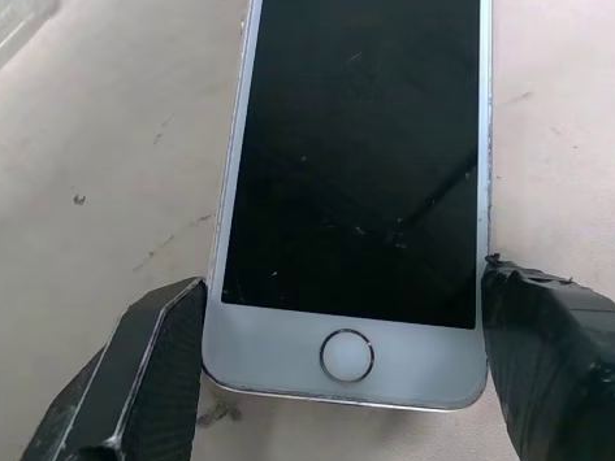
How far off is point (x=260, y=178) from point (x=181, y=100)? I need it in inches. 1.0
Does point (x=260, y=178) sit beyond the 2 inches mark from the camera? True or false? true
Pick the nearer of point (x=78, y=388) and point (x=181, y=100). point (x=78, y=388)
